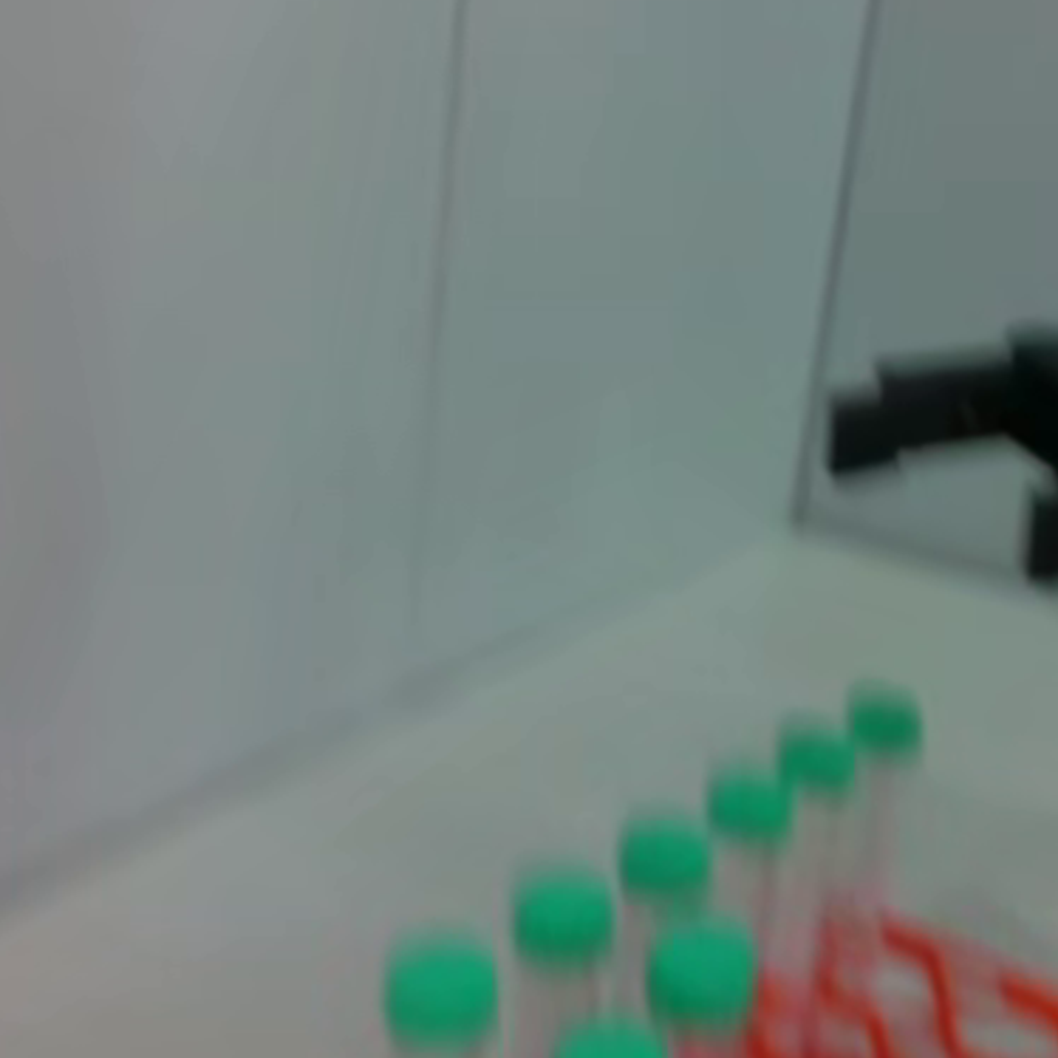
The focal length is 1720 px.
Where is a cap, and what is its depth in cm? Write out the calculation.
Position in the image: (437, 971)
Opposite edges: (441, 932), (441, 1050)
Apparent size = 1050 − 932 = 118 px
Physical size ≈ 2.2 cm
Distance from the camera = focal length × physical size / apparent size = 1720 × 2.2 / 118 = 32.1 cm
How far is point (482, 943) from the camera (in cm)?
54.7
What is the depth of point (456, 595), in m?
0.731
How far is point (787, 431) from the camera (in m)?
1.008
